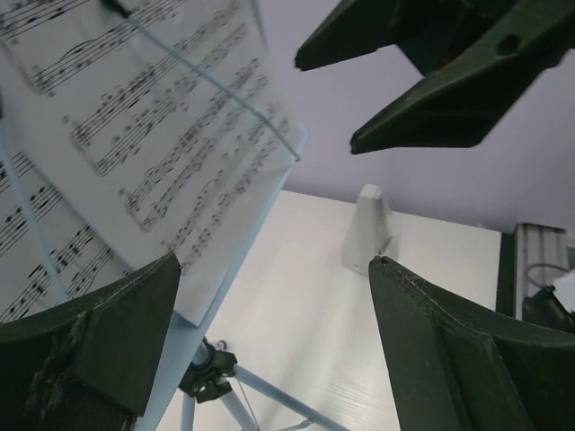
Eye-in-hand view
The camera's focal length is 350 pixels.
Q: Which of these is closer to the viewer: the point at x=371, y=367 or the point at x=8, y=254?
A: The point at x=8, y=254 is nearer.
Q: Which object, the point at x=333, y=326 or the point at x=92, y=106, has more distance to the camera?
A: Probably the point at x=333, y=326.
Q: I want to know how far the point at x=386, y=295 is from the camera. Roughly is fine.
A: It's about 125mm away.
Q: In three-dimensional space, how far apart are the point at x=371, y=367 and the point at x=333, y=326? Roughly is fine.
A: The distance is about 103mm.
